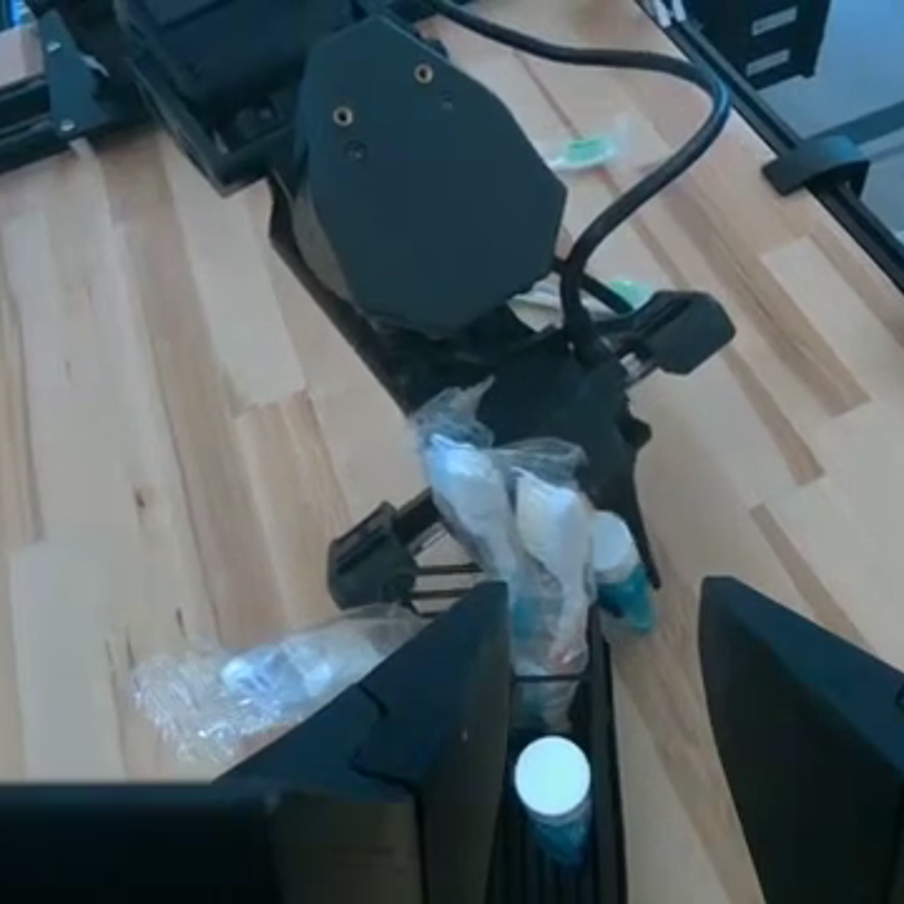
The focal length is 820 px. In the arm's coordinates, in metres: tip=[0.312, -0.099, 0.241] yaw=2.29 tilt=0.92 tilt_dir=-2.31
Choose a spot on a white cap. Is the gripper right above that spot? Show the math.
White cap: pixel (624, 553)
Spot straight below the gripper: (653, 844)
Error right in the image ≈ -0.003 m
Error up in the image ≈ 0.095 m
Image right, in the arm's axes = (cos(yaw), sin(yaw)) = (cos(2.29), sin(2.29)) = (-0.659, 0.752)
Image up, in the arm's axes = (-sin(yaw), cos(yaw)) = (-0.752, -0.659)
Move = error right · image right + error up · image up = -0.003 · (-0.659, 0.752) + 0.095 · (-0.752, -0.659) = (-0.069, -0.065) m
New position = tip + move = (0.312, -0.099) + (-0.069, -0.065) = (0.243, -0.164) m
Length of the move = √((-0.069)² + (-0.065)²) = 0.095 m
Lined up (within 0.02 m)? 0.095 ≥ 0.02, so no
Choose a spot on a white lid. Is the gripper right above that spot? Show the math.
White lid: pixel (551, 764)
Spot straight below the gripper: (653, 844)
Error right in the image ≈ -0.028 m
Error up in the image ≈ 0.010 m
Image right, in the arm's axes = (cos(yaw), sin(yaw)) = (cos(2.29), sin(2.29)) = (-0.659, 0.752)
Image up, in the arm's axes = (-sin(yaw), cos(yaw)) = (-0.752, -0.659)
Move = error right · image right + error up · image up = -0.028 · (-0.659, 0.752) + 0.010 · (-0.752, -0.659) = (0.011, -0.028) m
New position = tip + move = (0.312, -0.099) + (0.011, -0.028) = (0.323, -0.127) m
Length of the move = √(0.011² + (-0.028)²) = 0.030 m
Lined up (within 0.02 m)? 0.030 ≥ 0.02, so no
